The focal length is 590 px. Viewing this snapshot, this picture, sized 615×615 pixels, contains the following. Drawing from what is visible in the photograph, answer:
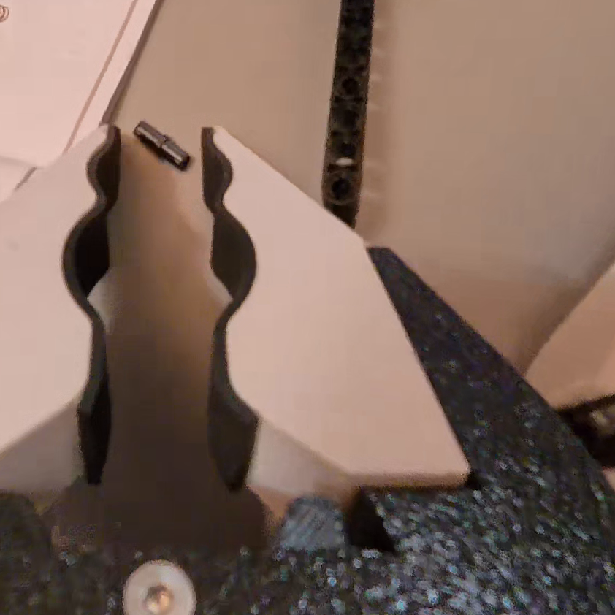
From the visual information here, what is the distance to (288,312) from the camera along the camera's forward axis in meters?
0.087

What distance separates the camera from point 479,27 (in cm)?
15.8

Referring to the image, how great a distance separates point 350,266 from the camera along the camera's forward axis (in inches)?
3.81

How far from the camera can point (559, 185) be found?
0.158 metres

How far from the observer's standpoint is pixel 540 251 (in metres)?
0.156
